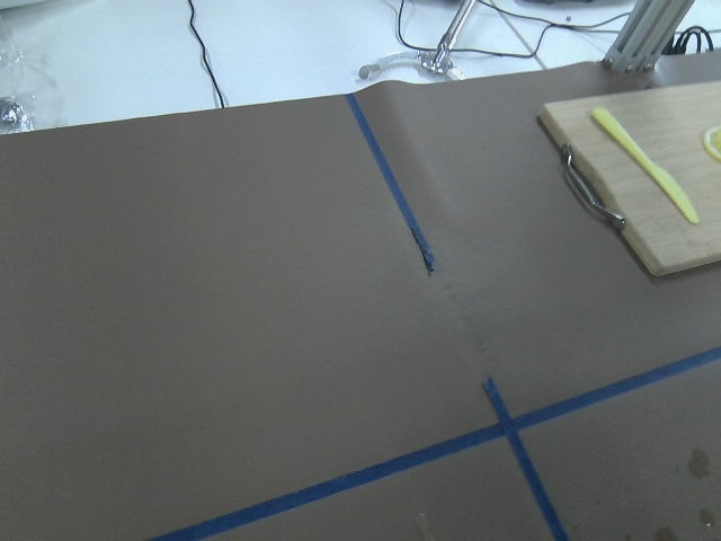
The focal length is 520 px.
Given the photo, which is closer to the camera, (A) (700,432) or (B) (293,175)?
(A) (700,432)

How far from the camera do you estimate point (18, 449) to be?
35.1cm

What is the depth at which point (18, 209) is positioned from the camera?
1.496 ft

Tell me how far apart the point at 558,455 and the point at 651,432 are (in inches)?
3.42

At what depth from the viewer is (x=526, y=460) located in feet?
1.292

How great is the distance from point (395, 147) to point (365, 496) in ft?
1.162

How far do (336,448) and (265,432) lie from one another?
0.053 metres

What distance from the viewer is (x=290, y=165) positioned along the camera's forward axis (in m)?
0.528

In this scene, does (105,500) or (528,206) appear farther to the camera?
(528,206)

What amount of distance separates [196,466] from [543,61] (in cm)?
83.0

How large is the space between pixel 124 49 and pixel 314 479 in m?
0.682

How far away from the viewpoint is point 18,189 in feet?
1.531

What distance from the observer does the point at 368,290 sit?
0.459 m

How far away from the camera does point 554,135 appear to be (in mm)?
600

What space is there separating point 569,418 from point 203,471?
28.1cm

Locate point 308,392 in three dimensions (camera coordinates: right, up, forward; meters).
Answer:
(-0.040, -0.091, 0.400)

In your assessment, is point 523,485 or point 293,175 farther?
point 293,175

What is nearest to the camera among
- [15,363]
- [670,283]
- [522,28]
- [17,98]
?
[15,363]

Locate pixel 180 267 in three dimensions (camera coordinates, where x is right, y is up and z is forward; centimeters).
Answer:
(-15.3, 0.5, 44.6)

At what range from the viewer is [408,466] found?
38.0 centimetres

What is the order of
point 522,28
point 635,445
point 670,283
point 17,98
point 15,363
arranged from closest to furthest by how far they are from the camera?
point 15,363, point 635,445, point 670,283, point 17,98, point 522,28

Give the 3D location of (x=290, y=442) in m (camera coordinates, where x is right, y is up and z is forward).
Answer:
(-0.051, -0.122, 0.378)

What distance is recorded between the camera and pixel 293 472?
1.202 ft
